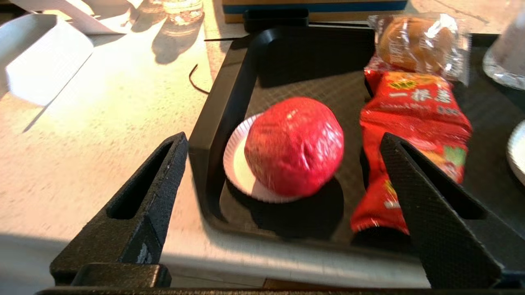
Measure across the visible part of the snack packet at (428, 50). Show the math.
True size ≈ 9.3 cm
Edge pixels: (376, 53), (469, 49)
Size in the image = sqrt((469 - 376)^2 + (53 - 49)^2) = 93 px
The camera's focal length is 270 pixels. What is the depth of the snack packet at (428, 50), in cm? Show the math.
Distance = focal length * true size / size in the image = 270 * 9.3 / 93 = 27.0 cm
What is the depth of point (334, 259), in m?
0.21
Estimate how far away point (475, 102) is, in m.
0.29
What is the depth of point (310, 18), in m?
0.39
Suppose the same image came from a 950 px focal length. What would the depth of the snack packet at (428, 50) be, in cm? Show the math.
Distance = focal length * true size / size in the image = 950 * 9.3 / 93 = 95.0 cm
